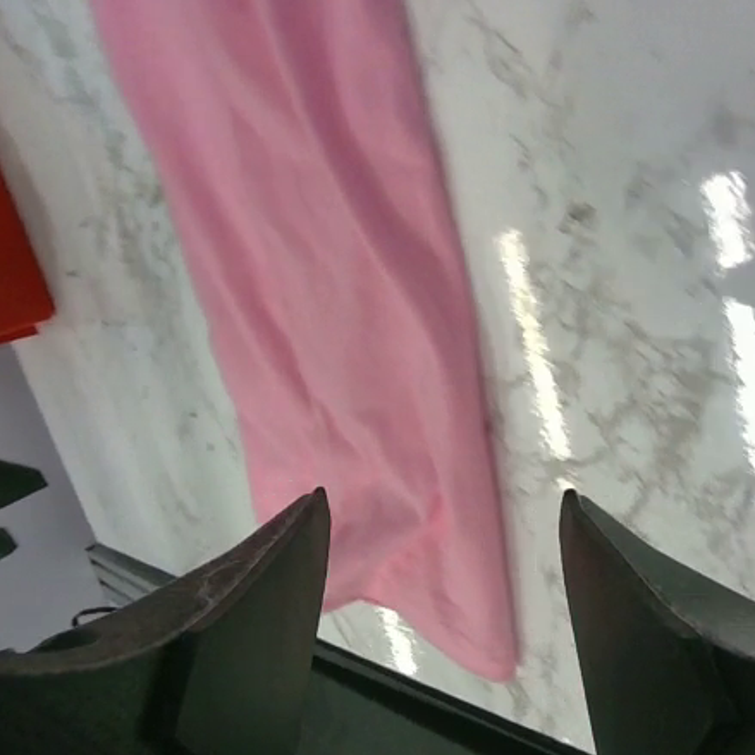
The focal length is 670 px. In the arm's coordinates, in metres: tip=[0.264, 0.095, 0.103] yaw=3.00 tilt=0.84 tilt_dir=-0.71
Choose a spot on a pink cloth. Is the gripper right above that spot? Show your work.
Pink cloth: at (279, 110)
Where the gripper would land: (648, 382)
Offset right in the picture ≈ -0.171 m
Offset up in the picture ≈ 0.076 m
Picture right, in the arm's axes = (cos(yaw), sin(yaw)) = (cos(3.00), sin(3.00)) = (-0.990, 0.141)
Picture up, in the arm's axes = (-sin(yaw), cos(yaw)) = (-0.141, -0.990)
Move = offset right × picture right + offset up × picture up = -0.171 × (-0.990, 0.141) + 0.076 × (-0.141, -0.990) = (0.159, -0.099) m
Target = tip + move = (0.264, 0.095) + (0.159, -0.099) = (0.423, -0.004) m
Length of the move = √(0.159² + (-0.099)²) = 0.187 m
Lined up (within 0.02 m)? 0.187 ≥ 0.02, so no
